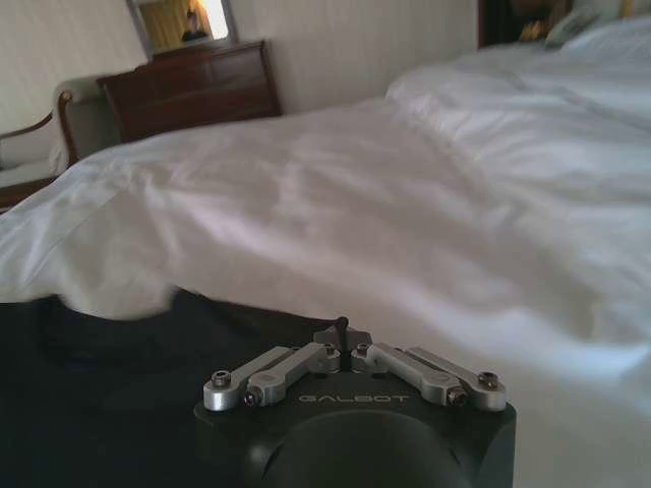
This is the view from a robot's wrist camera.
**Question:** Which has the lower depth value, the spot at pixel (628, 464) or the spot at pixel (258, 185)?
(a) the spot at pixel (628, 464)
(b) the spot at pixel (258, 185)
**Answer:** (a)

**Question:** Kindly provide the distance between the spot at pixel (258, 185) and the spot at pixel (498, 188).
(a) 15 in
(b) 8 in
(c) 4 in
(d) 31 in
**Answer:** (a)

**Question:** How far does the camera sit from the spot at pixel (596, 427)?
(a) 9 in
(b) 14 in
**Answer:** (a)

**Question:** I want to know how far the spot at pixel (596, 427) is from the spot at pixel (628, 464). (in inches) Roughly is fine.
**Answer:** 1 in

